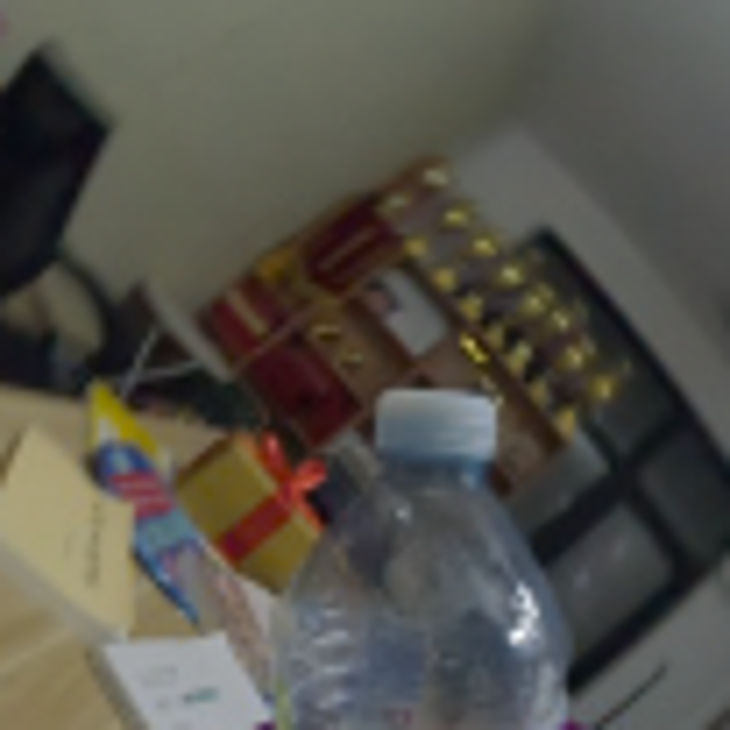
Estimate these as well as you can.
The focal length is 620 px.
the dark cabinet at (676,535) distance from viewpoint: 11.2 feet
shallower of the surface at (683,435) and the surface at (719,180): The surface at (719,180)
point-to-point distance the dark cabinet at (676,535)–the surface at (173,641): 12.2 feet
the surface at (705,230) depth estimate: 9.5 feet
direct distance the surface at (691,442)–the surface at (152,166): 11.0 feet
measured distance the surface at (683,435) to the surface at (719,180): 5.5 feet
